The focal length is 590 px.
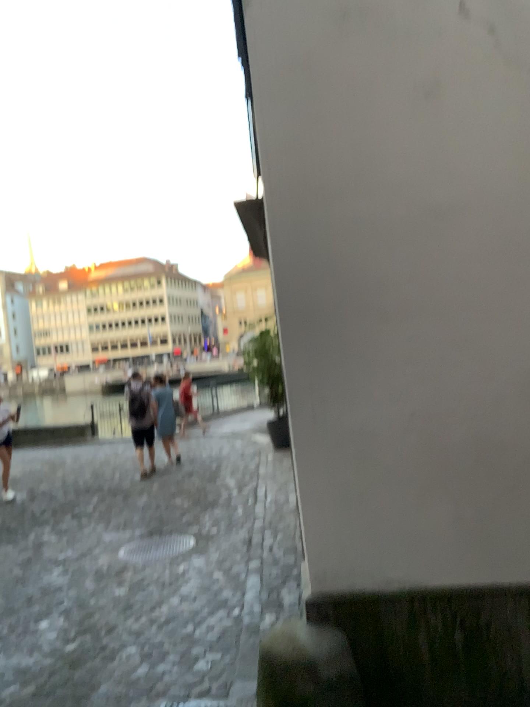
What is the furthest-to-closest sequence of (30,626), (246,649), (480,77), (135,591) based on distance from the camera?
(135,591) > (30,626) > (246,649) > (480,77)

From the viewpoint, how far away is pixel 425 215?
233 centimetres

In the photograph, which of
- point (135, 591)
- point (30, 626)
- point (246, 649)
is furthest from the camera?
point (135, 591)

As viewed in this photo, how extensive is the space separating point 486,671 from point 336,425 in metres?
1.11

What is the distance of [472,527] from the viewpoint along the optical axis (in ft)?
7.68

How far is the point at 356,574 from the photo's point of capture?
2.40 metres

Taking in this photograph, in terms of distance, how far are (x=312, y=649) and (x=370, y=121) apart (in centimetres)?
204

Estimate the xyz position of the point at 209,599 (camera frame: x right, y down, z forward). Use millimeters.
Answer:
(-381, 1788, 4180)

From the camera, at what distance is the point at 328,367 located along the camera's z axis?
94.8 inches

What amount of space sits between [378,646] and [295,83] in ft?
7.51

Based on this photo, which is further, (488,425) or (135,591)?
(135,591)

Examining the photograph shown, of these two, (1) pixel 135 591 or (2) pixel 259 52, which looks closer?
(2) pixel 259 52

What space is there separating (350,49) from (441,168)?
604 millimetres

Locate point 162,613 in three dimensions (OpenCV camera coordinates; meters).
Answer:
(-0.68, 1.79, 3.97)

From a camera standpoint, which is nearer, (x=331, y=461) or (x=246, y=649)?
(x=331, y=461)

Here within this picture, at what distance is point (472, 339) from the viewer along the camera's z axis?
2330mm

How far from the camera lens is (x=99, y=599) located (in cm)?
422

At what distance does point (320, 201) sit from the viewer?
2.39m

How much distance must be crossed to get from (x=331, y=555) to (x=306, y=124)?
1.75 m

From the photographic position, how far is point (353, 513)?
2404mm

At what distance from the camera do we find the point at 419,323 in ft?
7.73

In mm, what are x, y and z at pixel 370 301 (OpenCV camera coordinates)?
(426, -180, 2379)

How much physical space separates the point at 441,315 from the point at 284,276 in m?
0.65
